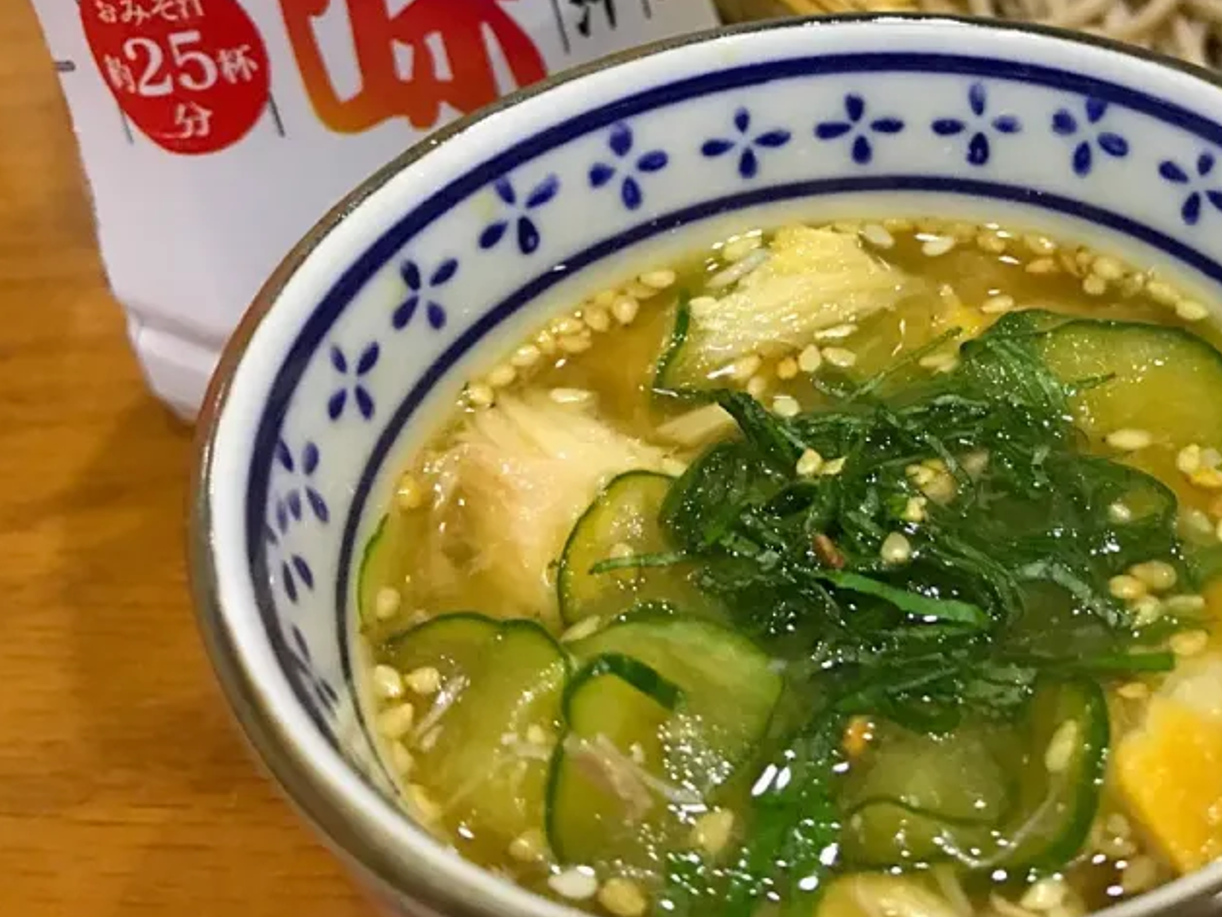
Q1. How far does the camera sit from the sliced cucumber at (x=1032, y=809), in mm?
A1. Approximately 212 millimetres

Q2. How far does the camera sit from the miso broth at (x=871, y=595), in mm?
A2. Approximately 222 millimetres

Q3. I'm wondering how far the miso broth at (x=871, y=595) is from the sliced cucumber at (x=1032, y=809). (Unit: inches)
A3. Approximately 1 inch

